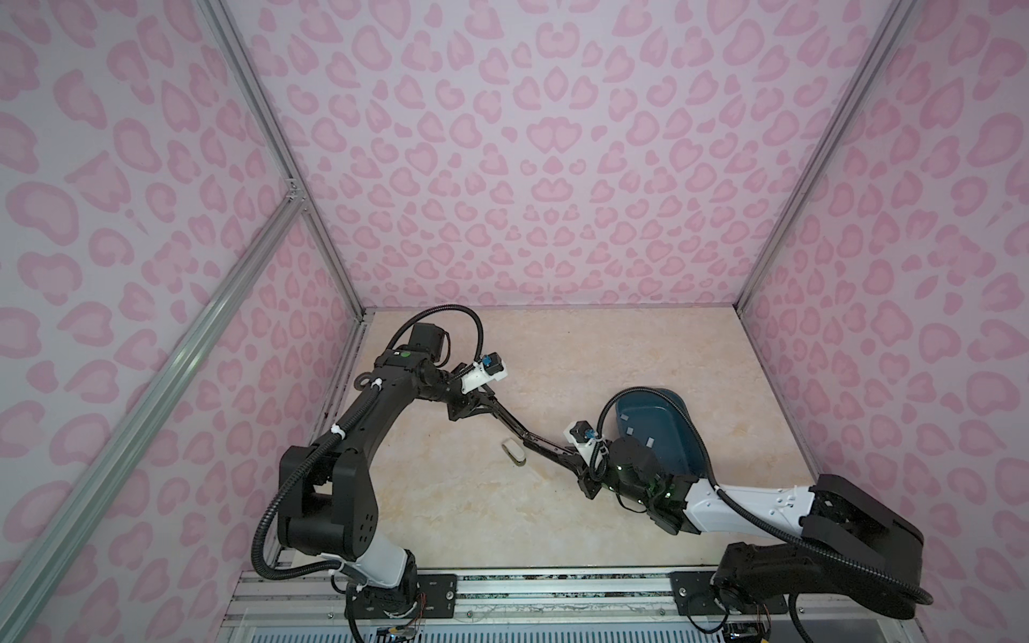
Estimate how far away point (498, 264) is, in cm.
114.1
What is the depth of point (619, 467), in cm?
64.8
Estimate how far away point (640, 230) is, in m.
1.070
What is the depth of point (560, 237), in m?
1.084
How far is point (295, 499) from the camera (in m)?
0.448
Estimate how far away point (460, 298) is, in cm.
124.7
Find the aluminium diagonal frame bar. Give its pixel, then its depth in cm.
(266, 239), 81.7 cm
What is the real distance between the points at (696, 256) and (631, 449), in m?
0.705
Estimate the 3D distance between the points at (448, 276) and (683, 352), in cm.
70.9
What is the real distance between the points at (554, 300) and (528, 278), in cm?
12.3
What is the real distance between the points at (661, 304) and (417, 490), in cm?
88.6
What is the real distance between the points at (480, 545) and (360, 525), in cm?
41.5
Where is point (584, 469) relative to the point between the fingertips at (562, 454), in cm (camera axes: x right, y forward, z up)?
3.4, -8.8, -0.4
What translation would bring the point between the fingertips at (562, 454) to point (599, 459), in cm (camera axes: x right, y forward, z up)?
6.4, -8.1, 1.2
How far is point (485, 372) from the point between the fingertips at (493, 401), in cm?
13.0
